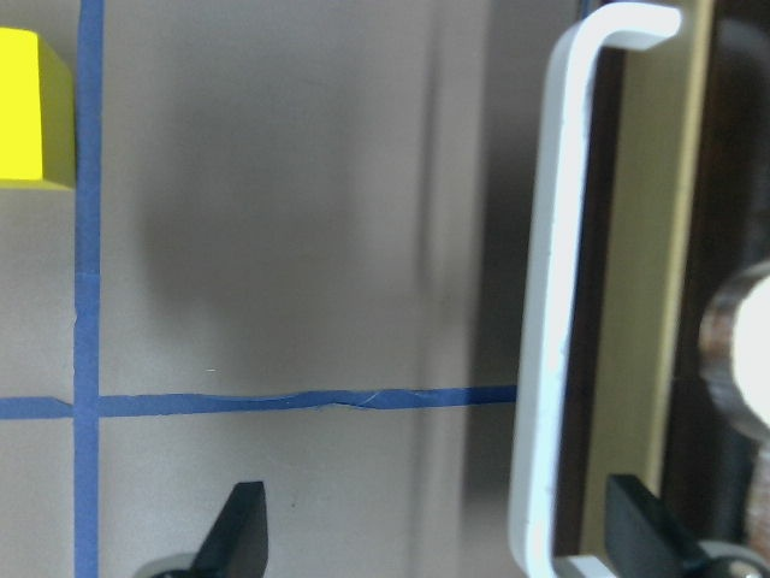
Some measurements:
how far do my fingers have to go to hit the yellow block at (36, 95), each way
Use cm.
left: 14.0, up: 12.3, forward: 5.3
